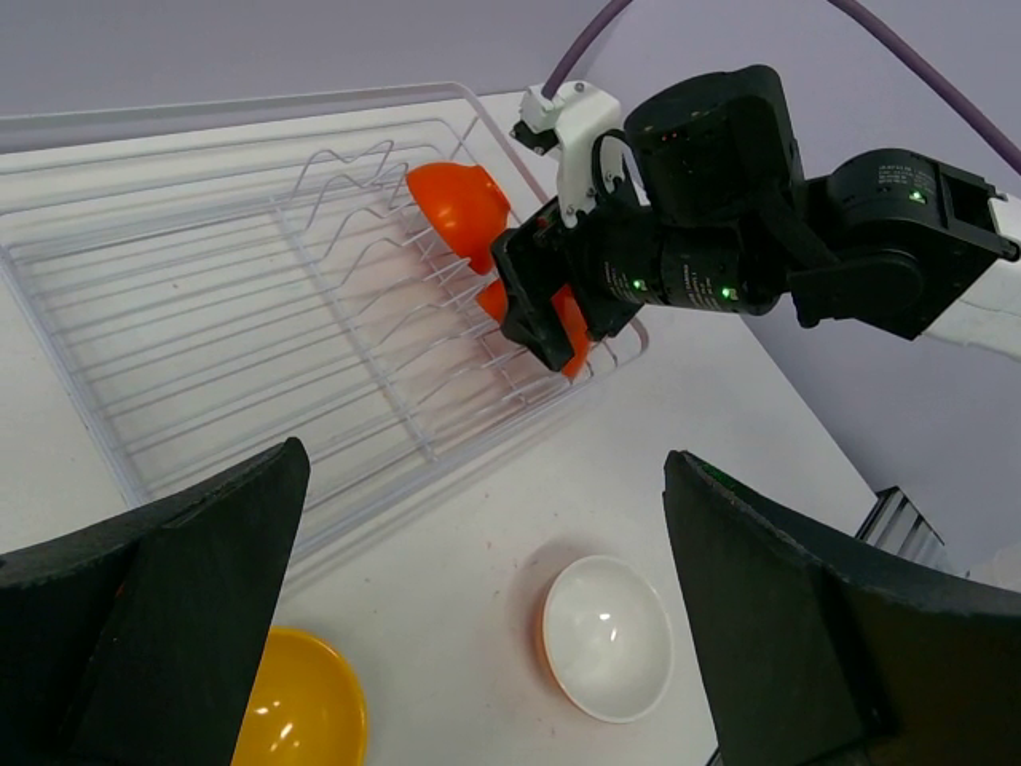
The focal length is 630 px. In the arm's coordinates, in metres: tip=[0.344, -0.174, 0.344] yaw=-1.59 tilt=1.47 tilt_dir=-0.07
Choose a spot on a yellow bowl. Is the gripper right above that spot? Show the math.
Yellow bowl: pixel (295, 704)
Where the gripper would land: (289, 646)
Offset right in the picture ≈ 0.013 m
Offset up in the picture ≈ -0.026 m
Picture right, in the arm's axes = (cos(yaw), sin(yaw)) = (cos(-1.59), sin(-1.59)) = (-0.019, -1.000)
Picture up, in the arm's axes = (-sin(yaw), cos(yaw)) = (1.000, -0.019)
Move = offset right × picture right + offset up × picture up = 0.013 × (-0.019, -1.000) + (-0.026) × (1.000, -0.019) = (-0.026, -0.013) m
Goal = tip + move = (0.344, -0.174) + (-0.026, -0.013) = (0.318, -0.187) m
Length of the move = √((-0.026)² + (-0.013)²) = 0.029 m
Lined up (within 0.02 m)? 0.029 ≥ 0.02, so no
